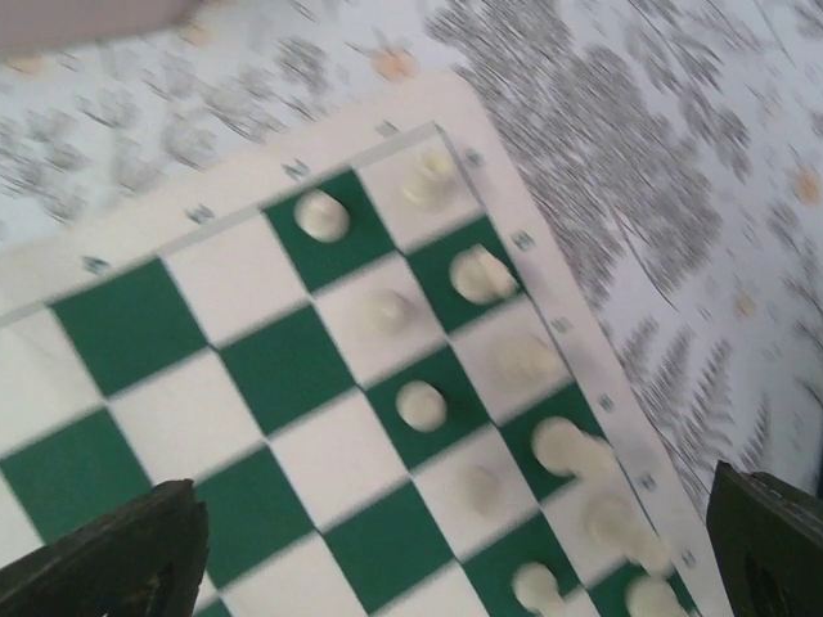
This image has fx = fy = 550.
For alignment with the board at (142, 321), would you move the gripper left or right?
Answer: left
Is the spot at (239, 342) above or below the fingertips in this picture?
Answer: above
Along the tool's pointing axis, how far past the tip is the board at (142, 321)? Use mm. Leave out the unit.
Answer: 92
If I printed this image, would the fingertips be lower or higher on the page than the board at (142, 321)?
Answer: lower
